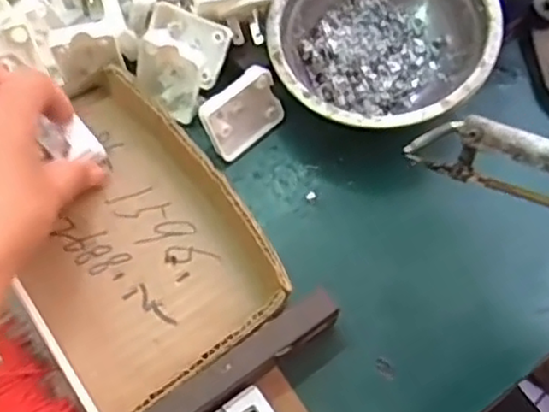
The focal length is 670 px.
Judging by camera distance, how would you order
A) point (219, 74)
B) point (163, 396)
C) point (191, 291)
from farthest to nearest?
point (219, 74)
point (191, 291)
point (163, 396)

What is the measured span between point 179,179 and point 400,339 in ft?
0.504

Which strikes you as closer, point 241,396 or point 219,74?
point 241,396

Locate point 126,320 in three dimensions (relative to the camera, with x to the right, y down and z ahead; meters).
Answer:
(-0.079, 0.060, 0.353)

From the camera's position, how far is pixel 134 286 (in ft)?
1.180

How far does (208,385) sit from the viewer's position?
0.317 meters

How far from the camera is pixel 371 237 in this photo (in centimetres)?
38.7

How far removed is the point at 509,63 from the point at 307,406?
0.818 feet

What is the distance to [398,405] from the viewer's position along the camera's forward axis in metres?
0.343

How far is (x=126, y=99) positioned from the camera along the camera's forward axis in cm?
40.7

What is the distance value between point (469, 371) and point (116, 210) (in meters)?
0.212

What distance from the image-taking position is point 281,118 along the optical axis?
407 millimetres

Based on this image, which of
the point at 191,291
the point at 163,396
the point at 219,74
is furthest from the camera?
the point at 219,74

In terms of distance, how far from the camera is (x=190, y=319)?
13.94 inches

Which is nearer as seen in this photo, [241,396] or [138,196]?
[241,396]

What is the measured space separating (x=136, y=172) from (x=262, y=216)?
3.04 inches

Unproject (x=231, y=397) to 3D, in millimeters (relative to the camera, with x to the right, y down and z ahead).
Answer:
(-21, 95, 331)

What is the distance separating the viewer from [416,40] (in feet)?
1.368

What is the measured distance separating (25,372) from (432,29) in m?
0.305

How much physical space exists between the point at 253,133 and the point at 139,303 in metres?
0.121

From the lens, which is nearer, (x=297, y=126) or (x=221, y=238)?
(x=221, y=238)

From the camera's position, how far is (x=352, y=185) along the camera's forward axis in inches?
15.64

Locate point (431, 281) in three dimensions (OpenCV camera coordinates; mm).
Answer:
(89, 43, 381)
